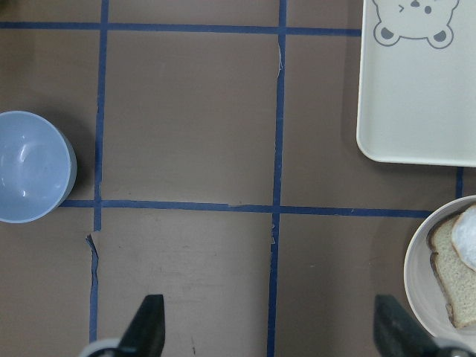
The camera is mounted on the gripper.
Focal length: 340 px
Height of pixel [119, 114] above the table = 0.0 centimetres
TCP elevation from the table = 30.2 centimetres
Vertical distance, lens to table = 46.2 centimetres
